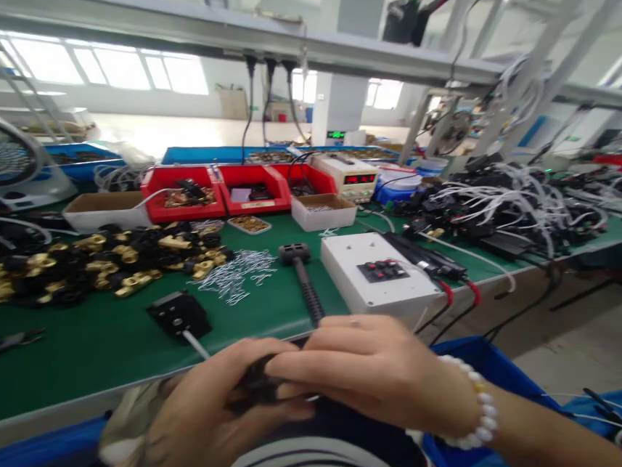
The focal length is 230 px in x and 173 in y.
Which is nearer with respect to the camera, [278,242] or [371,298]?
[371,298]

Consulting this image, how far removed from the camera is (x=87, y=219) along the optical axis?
19.38 inches

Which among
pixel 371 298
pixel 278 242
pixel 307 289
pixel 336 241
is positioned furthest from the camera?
pixel 278 242

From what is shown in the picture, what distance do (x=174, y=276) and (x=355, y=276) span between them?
31.6cm

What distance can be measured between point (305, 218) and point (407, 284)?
1.025ft

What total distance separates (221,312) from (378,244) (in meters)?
0.304

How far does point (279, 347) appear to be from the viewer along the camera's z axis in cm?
15.1

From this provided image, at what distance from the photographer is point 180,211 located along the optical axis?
0.570 metres

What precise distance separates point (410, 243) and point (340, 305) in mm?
249

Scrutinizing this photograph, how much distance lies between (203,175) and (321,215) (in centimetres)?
43.4

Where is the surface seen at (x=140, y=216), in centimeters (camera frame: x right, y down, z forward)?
(-37.4, -4.8, 52.7)

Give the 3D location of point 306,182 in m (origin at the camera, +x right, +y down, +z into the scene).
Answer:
(-0.013, -0.227, 0.783)

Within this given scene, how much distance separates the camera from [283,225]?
617mm

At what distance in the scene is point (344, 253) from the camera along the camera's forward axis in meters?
0.395

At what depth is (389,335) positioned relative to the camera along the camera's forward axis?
0.431 ft

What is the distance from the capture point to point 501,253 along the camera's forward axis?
1.700 feet

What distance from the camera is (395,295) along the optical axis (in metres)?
0.307

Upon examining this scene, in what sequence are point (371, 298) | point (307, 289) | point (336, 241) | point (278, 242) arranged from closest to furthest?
1. point (371, 298)
2. point (307, 289)
3. point (336, 241)
4. point (278, 242)

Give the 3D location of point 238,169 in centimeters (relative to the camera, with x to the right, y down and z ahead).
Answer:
(-22.9, -27.0, 76.1)

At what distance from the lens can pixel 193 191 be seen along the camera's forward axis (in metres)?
0.641

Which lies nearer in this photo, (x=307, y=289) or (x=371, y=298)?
(x=371, y=298)

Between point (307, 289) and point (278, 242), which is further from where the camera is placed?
point (278, 242)

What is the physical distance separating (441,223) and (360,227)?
0.219 meters
